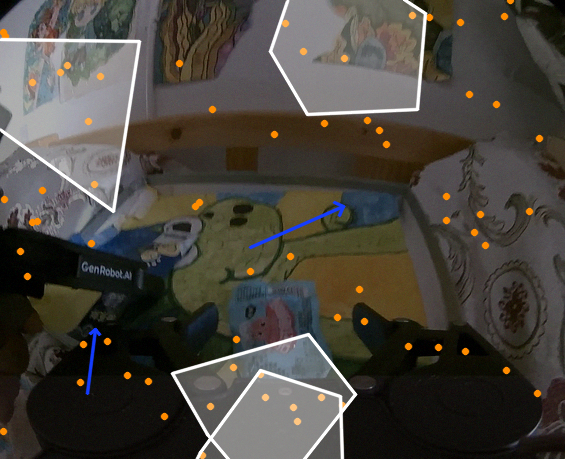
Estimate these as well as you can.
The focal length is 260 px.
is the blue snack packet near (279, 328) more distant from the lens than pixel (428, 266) No
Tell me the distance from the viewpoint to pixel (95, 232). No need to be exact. 0.25 m
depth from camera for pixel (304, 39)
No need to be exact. 0.33 m
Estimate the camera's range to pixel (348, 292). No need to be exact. 0.21 m
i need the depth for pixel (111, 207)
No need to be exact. 0.28 m
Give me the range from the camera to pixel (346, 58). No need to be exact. 0.34 m
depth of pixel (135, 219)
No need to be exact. 0.29 m
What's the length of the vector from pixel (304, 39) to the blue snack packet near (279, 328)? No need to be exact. 0.41 m
